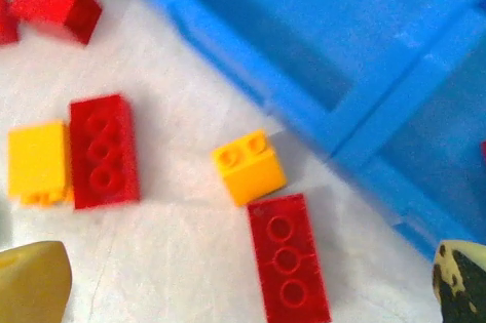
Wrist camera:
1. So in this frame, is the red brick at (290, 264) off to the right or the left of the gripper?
Right.
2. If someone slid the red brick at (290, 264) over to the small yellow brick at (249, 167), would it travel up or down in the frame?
Up.
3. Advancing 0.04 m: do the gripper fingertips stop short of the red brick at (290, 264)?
Yes.
